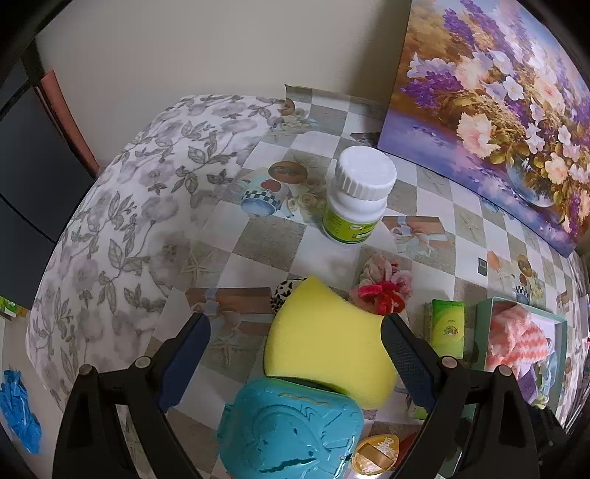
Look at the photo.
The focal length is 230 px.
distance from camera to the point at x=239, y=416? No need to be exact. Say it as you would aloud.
Eleven centimetres
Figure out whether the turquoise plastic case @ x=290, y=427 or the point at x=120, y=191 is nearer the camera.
The turquoise plastic case @ x=290, y=427
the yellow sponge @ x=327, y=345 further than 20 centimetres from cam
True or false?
False
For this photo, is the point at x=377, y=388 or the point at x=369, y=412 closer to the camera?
The point at x=377, y=388
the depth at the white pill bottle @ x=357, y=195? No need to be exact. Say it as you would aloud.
Seventeen centimetres
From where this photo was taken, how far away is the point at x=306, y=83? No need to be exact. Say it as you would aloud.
Thirty-five centimetres
